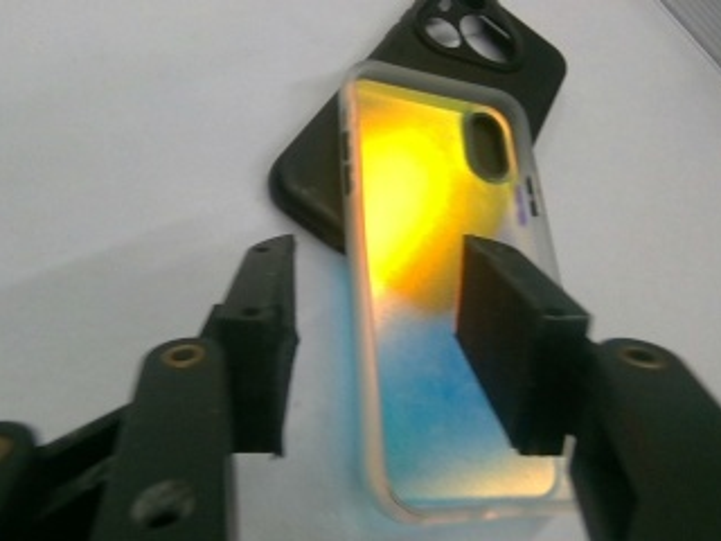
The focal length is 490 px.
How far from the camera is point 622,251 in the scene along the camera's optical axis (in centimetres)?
21.9

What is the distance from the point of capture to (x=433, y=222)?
0.17 metres

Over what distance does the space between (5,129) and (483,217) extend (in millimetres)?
158

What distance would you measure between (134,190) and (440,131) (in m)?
0.11

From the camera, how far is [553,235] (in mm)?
205

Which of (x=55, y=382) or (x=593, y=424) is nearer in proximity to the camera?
(x=593, y=424)

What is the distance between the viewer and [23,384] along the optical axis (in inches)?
4.46

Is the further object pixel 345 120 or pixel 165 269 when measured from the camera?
pixel 345 120

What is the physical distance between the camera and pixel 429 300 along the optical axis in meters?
0.16

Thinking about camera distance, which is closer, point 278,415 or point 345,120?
point 278,415

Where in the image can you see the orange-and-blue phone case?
(449,327)

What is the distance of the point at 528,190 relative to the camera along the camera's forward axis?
0.20 metres

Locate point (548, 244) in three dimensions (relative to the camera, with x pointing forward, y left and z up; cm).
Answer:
(19.9, -7.4, 1.0)

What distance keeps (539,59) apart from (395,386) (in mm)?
173

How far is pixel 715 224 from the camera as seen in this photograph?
254mm

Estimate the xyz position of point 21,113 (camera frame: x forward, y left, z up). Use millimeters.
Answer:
(138, 101, 47)

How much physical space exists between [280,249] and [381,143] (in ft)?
0.29

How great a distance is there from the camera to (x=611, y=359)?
0.07 m
